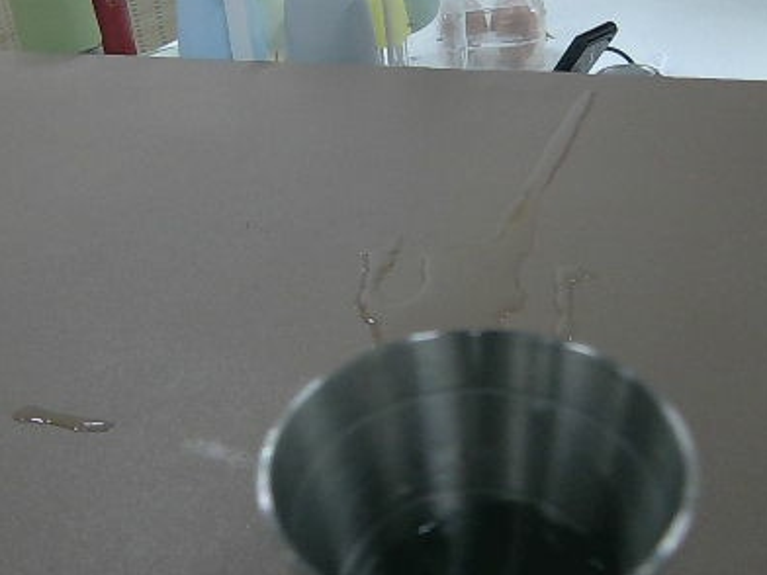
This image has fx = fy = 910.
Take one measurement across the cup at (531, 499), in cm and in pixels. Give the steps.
Actual span ~ 4.9 cm
Opposite edges: (259, 499), (693, 499)
Apparent span = 693 - 259 = 434 px
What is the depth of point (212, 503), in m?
0.260
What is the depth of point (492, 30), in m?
0.878
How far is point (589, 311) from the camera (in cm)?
32.6
